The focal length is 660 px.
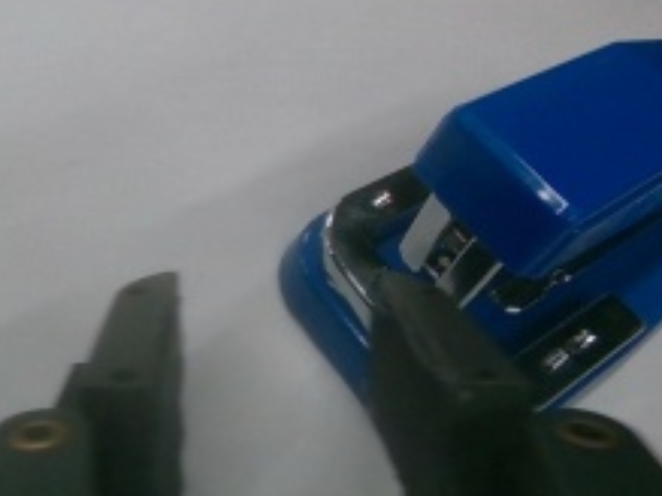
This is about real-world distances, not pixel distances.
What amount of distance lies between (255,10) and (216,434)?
127 mm

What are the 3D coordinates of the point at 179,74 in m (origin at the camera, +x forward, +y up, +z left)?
(0.165, 0.044, 0.039)

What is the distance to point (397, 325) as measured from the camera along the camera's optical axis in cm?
8.7

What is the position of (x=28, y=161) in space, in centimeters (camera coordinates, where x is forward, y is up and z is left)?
(13.5, 1.9, 6.6)

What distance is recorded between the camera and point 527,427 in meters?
0.072

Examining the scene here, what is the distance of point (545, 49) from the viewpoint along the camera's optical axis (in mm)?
218

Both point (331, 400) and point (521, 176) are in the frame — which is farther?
point (331, 400)

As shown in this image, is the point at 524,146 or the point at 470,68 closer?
the point at 524,146

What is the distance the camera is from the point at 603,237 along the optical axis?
115 mm

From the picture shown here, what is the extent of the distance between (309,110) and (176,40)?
0.133ft

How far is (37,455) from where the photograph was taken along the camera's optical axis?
0.197 ft

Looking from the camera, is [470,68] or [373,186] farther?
[470,68]

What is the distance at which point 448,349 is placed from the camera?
0.260 ft

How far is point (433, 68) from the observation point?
0.197 m

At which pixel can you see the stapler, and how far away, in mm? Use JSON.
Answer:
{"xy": [572, 198], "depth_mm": 95}

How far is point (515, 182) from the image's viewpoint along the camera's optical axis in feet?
0.317

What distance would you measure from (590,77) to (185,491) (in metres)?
0.094

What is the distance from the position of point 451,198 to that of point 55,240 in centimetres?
7.7
